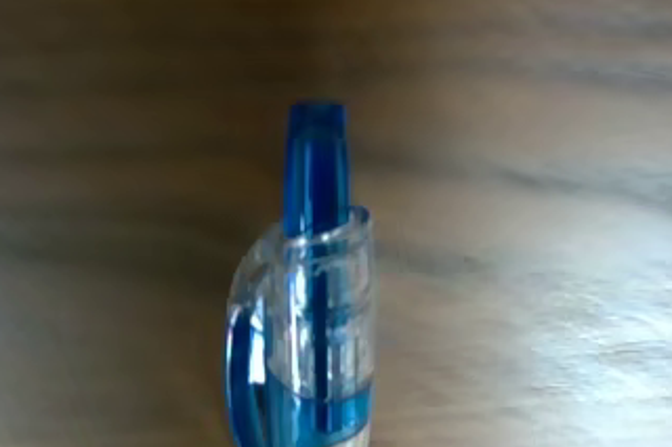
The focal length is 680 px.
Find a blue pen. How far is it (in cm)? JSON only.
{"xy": [303, 286], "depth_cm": 7.0}
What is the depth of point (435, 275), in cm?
7.3
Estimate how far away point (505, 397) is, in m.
0.081
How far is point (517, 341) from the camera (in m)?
0.077
